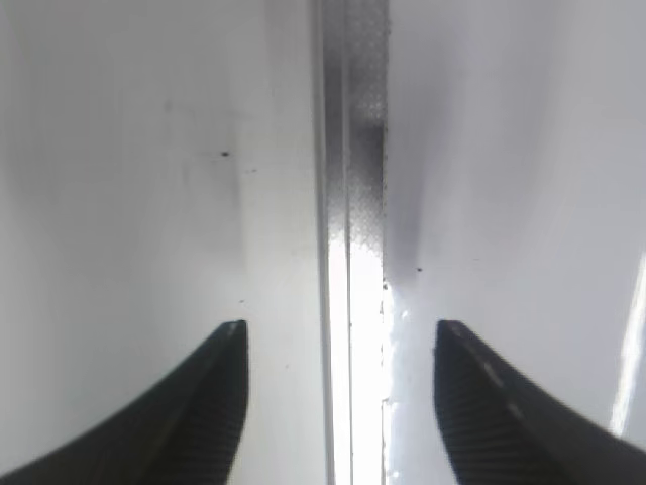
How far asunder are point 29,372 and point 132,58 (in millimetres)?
104

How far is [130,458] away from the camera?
67 millimetres

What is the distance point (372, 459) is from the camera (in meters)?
0.174

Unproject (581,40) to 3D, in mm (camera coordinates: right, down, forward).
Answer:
(67, -48, 130)

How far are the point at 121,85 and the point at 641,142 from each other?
0.469 feet

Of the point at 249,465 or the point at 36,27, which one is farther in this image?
the point at 249,465

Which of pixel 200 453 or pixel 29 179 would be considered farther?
pixel 29 179

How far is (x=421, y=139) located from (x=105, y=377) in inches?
4.87

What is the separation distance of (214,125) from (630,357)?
152mm

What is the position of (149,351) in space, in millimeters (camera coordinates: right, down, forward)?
(-55, 40, 159)

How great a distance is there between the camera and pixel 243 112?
0.441 ft

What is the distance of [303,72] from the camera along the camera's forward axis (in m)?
0.131

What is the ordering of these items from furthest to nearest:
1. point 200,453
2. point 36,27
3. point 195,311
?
point 195,311 → point 36,27 → point 200,453

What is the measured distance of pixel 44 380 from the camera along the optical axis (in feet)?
0.526

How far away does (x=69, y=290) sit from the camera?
15.0 centimetres

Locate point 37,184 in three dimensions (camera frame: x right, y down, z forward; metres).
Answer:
(-0.079, -0.011, 0.138)

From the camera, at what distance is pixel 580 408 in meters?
0.172

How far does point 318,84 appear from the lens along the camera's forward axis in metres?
0.132

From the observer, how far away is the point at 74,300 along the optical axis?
5.96 inches

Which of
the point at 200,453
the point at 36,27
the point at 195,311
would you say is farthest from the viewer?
the point at 195,311

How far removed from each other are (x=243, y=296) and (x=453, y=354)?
0.073m
